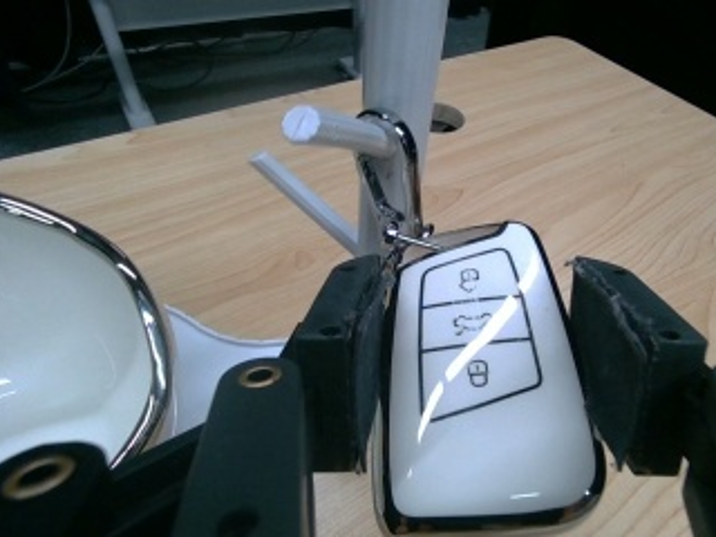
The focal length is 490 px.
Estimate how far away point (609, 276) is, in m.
0.091
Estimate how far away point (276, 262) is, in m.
0.281
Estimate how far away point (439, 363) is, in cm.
9.2
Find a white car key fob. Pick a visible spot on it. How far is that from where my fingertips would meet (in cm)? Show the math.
Where the fingertips would meet: pixel (473, 296), depth ≈ 11.2 cm
White car key fob: pixel (491, 453), depth ≈ 8.1 cm
Ahead = object depth - fingertip depth = 8.1 - 11.2 = -3.1 cm
Right of the fingertips ≈ 0.0 cm
Down from the fingertips ≈ 2.5 cm
Straight-line distance = √(ahead² + right² + down²) = √((-3.1)² + 0.0² + 2.5²) = 4.0 cm
